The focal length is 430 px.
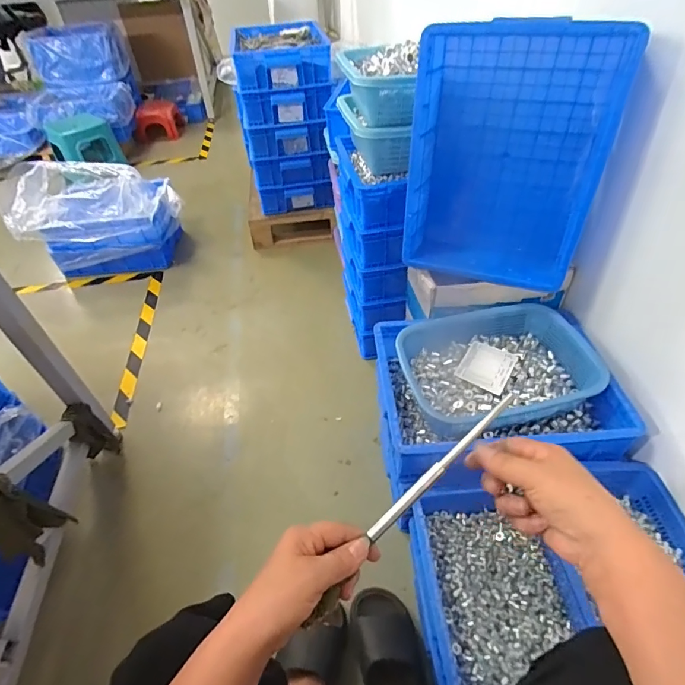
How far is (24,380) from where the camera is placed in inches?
41.37

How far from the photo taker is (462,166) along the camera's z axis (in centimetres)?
82.4

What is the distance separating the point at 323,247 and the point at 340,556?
54.43 inches

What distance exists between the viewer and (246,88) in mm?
1324

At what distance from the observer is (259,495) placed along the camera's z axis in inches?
37.08

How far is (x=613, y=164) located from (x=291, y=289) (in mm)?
989

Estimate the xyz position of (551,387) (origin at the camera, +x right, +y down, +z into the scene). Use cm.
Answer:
(38.9, 8.4, 79.5)

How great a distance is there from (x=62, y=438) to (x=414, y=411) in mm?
712

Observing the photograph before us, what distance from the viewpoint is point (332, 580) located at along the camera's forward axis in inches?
13.82

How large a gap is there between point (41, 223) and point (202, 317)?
0.618 m

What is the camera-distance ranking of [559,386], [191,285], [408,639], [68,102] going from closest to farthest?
[408,639] → [559,386] → [191,285] → [68,102]

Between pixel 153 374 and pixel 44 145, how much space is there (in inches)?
67.01

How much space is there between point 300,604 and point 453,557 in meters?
0.488

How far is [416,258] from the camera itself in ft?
2.974

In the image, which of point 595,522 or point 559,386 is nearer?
point 595,522

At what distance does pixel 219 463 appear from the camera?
1.005 m

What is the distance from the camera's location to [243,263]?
1.609 m

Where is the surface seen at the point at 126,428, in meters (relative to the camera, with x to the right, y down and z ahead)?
(-0.562, 0.224, 1.107)

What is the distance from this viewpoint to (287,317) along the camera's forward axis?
1.393m

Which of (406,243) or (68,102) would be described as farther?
(68,102)

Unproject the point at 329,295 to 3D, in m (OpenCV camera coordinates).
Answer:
(-0.043, -0.158, 1.427)

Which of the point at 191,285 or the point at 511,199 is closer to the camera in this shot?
the point at 511,199

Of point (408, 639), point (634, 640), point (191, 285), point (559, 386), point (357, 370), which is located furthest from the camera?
point (191, 285)
